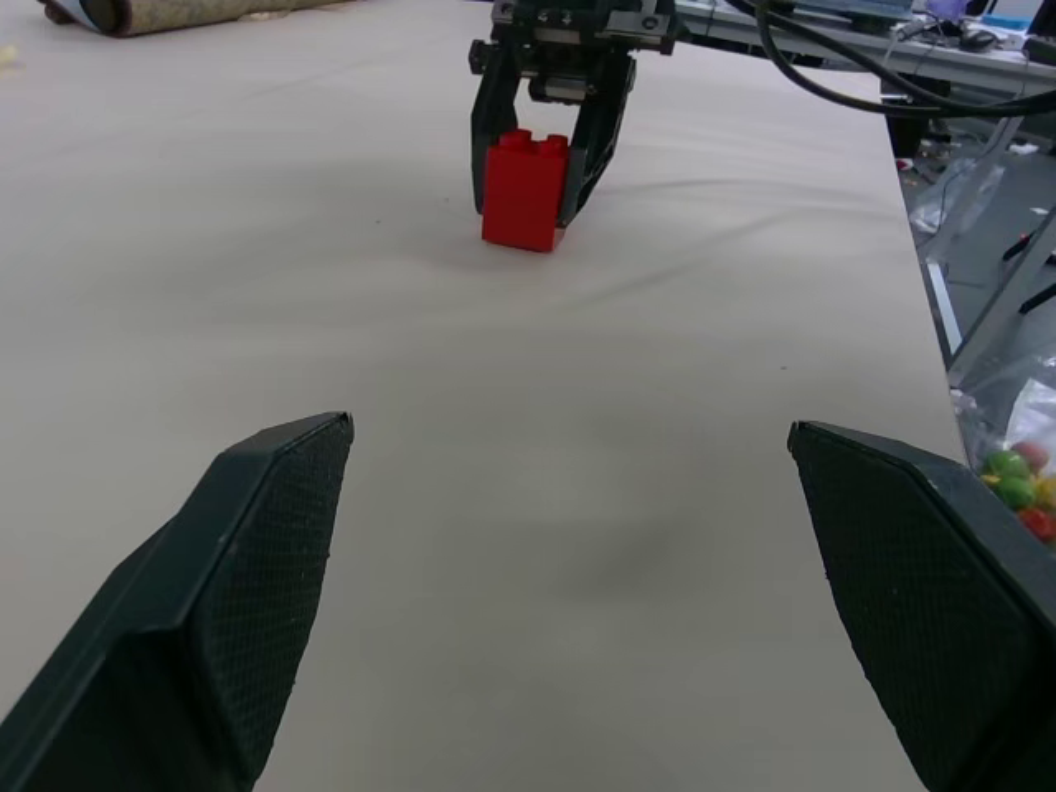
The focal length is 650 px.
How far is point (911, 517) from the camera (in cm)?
7.3
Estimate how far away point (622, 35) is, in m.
0.243
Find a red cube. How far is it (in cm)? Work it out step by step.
Pixel: (528, 190)
Edges: (484, 183), (562, 196)
Size in the image = √((562 − 484)² + (196 − 183)²) = 79 px
Real size ≈ 3.0 cm
Distance from the camera = focal length × real size ÷ size in the image = 650 × 3.0 ÷ 79 = 24.7 cm
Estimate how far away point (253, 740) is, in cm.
6.6
